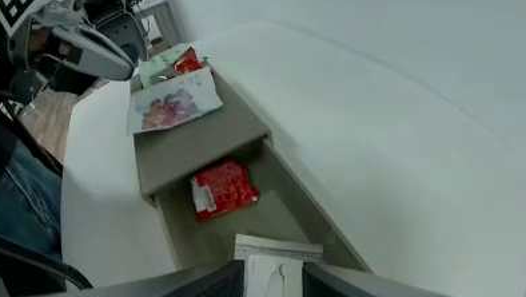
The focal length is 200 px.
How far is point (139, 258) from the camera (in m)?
0.175
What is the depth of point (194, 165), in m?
0.150
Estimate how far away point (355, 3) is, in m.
0.309
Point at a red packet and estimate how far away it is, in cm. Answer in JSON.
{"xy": [222, 189], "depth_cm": 18.4}
